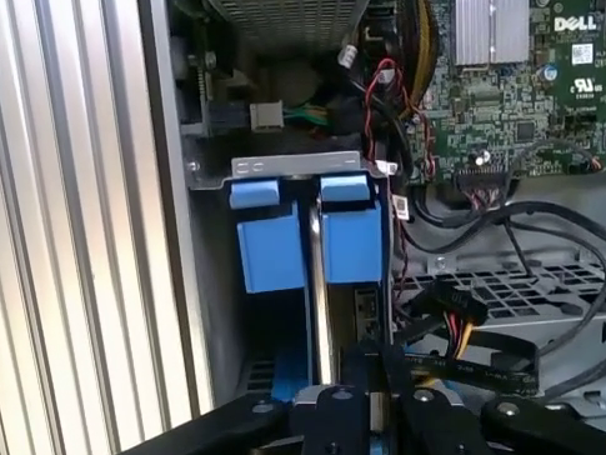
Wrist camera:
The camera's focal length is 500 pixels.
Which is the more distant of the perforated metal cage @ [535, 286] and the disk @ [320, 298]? the perforated metal cage
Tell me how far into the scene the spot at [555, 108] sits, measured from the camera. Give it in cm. roughly 29.4 centimetres
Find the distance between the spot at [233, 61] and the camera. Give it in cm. roughly 19.5 centimetres
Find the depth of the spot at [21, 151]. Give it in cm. roughly 32.9 centimetres
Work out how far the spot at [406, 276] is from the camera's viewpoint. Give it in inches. roughly 12.5 inches
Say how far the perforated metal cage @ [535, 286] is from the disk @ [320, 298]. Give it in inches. roughly 6.5 inches
